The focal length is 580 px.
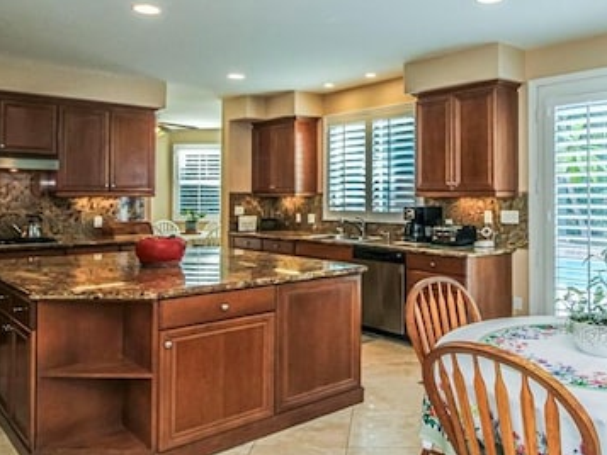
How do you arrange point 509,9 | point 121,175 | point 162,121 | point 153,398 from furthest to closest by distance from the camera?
point 162,121
point 121,175
point 509,9
point 153,398

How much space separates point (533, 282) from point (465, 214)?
937mm

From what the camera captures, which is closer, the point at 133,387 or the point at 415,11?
the point at 133,387

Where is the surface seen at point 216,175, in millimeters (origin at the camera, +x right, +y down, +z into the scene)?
(-1422, -873, 10063)

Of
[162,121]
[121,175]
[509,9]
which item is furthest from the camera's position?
[162,121]

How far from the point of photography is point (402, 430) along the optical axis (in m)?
3.08

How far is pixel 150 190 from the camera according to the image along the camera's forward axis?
641 centimetres

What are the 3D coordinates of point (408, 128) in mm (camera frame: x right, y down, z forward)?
(1040, -976, 5633)

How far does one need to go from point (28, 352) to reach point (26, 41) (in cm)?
296

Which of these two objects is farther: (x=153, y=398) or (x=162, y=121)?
(x=162, y=121)

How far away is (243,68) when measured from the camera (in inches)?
218

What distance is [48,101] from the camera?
5.76 m

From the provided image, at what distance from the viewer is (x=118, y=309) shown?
2965 mm

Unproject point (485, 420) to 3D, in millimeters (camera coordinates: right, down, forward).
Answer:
(466, 494, 1446)

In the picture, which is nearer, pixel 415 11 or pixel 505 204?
pixel 415 11

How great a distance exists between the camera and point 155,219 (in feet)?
33.3

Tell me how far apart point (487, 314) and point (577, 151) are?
56.7 inches

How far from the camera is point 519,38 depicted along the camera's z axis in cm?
420

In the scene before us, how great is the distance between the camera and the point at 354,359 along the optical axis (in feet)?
11.4

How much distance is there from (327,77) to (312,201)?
5.59 feet

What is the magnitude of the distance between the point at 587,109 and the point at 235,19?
2600 millimetres

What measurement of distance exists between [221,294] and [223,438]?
710mm

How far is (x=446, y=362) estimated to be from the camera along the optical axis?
6.42ft
